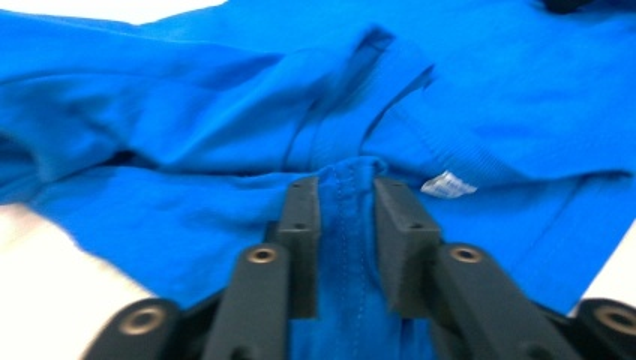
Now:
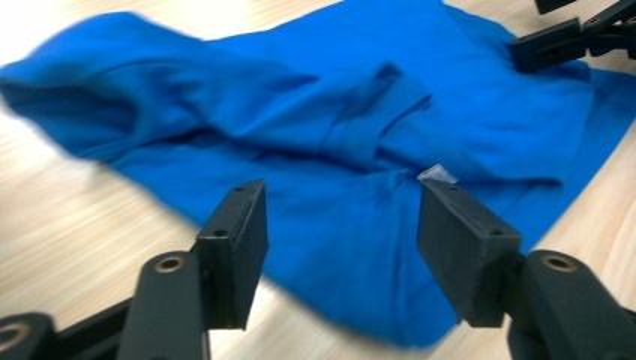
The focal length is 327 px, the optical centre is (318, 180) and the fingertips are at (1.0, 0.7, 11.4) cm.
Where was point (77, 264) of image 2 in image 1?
out of view
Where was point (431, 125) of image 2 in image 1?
[433, 109]
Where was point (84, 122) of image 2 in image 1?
out of view
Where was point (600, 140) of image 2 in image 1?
out of view
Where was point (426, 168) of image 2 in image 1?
[433, 177]
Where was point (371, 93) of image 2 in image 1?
[351, 74]
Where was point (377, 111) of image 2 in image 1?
[360, 99]
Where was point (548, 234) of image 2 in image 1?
[618, 249]
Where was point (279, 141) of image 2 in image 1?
[226, 162]
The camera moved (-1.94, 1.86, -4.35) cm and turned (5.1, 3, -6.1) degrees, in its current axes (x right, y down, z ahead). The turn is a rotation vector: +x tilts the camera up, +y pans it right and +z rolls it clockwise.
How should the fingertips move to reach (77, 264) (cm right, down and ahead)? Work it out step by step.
Same point in image 1: out of view, so can't triangulate
Estimated depth ~ 13.8 cm
Right of the camera = (x - centre x) * depth / focal length = (77 - 318) * 13.8 / 327 = -10.2 cm
Down from the camera = (y - centre y) * depth / focal length = (264 - 180) * 13.8 / 327 = 3.5 cm
From the fingertips = (right, down, depth) - fingertips = (-10.2, 3.5, 13.8) - (1.0, 0.7, 11.4) = (-11.2, 2.8, 2.4) cm
Would closing now pinch that exact spot? no
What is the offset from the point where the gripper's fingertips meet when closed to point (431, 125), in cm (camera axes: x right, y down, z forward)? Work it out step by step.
Same point in image 1: (433, 109)
Lens distortion: small
Corrected for the turn = (433, 109) rotated by (-5.1, -3, 6.1) degrees = (418, 151)
Shift in y = 151 - 125 = 26 px
Pixels from centre = 151 - 180 = -29 px
Depth = (focal length * move down - pixels from centre * move ahead) / shift = (327 * 1.86 - (-29) * (-4.35)) / 26 = (608.22 - 126.15) / 26 = 482.07 / 26 = 18.5 cm
Right of the camera = (x - centre x) * depth / focal length = (431 - 318) * 18.5 / 327 = 6.4 cm
Down from the camera = (y - centre y) * depth / focal length = (125 - 180) * 18.5 / 327 = -3.1 cm
From the fingertips = (right, down, depth) - fingertips = (6.4, -3.1, 18.5) - (1.0, 0.7, 11.4) = (5.4, -3.8, 7.1) cm
Would closing now pinch that exact spot? no
